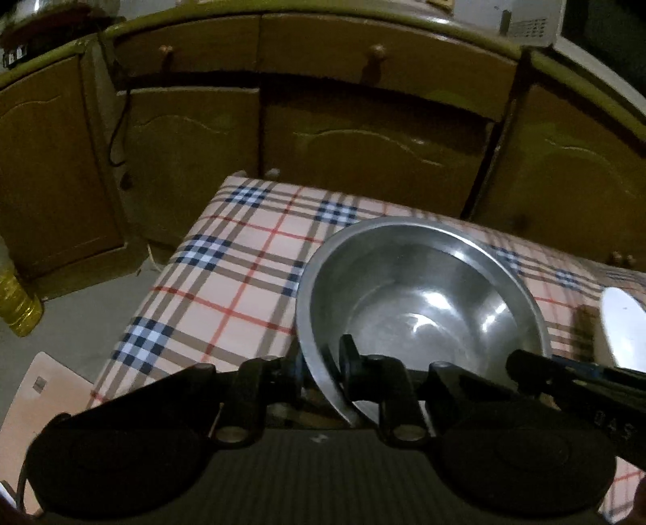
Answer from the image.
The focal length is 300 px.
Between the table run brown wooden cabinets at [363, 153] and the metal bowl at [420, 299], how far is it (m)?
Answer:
0.327
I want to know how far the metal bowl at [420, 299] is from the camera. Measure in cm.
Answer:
21.8
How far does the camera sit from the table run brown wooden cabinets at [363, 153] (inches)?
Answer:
18.2
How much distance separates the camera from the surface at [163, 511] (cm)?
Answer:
3.3
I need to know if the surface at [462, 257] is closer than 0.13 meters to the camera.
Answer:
Nope
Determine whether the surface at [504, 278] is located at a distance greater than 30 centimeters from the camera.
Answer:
Nope
